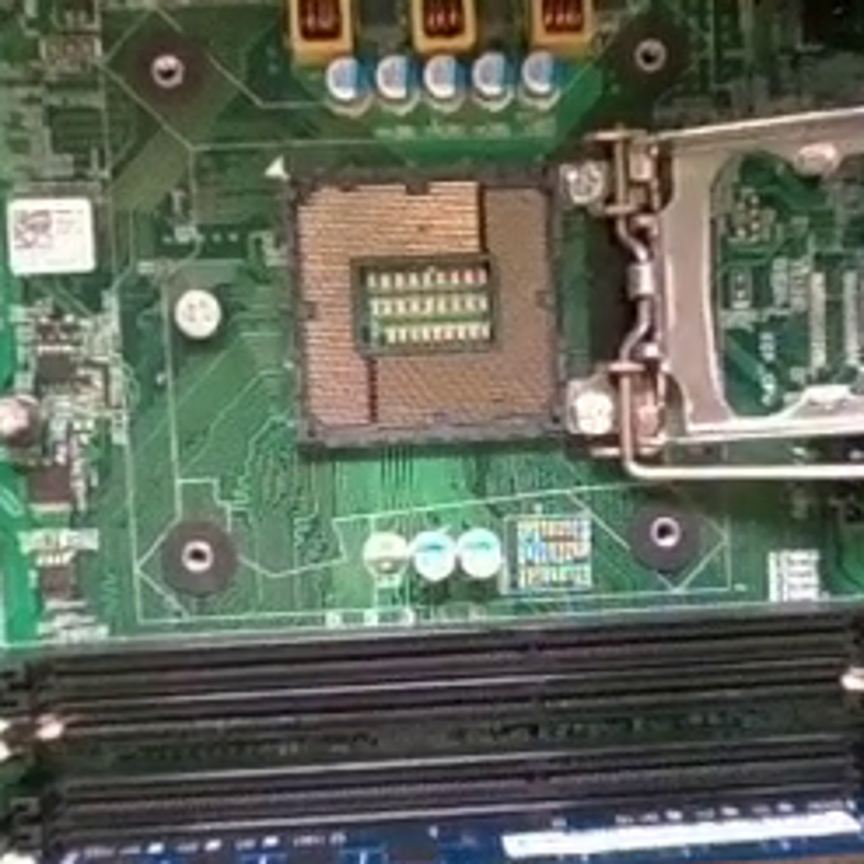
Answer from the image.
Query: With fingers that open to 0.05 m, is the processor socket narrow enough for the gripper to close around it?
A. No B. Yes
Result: B.
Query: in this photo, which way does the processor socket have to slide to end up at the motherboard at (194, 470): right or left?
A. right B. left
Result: B.
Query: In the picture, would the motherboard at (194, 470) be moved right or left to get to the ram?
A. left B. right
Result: B.
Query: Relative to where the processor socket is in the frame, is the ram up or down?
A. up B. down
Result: B.
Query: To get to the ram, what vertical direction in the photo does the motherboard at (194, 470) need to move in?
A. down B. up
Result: A.
